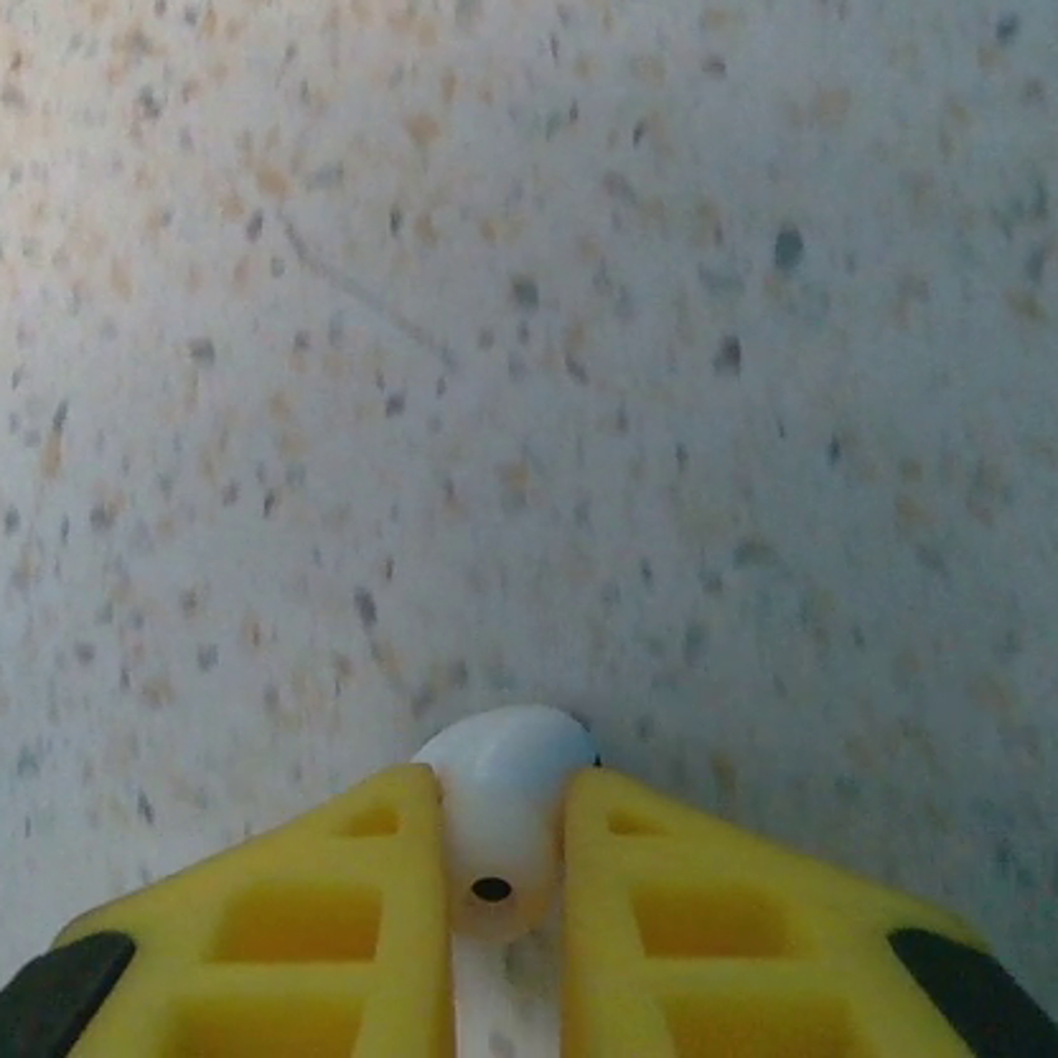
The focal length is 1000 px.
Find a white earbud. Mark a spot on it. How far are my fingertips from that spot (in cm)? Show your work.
Where the fingertips would meet: at (506, 827), depth ≈ 9.3 cm
White earbud: at (502, 764), depth ≈ 9.3 cm
Forward = object depth - fingertip depth = 9.3 - 9.3 = 0.0 cm
Right of the fingertips ≈ 0.0 cm
Down from the fingertips ≈ -0.6 cm
Distance = √(forward² + right² + down²) = √(0.0² + 0.0² + (-0.6)²) = 0.6 cm
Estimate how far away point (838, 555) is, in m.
0.095
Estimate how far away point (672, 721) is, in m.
0.098
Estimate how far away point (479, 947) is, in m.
0.102
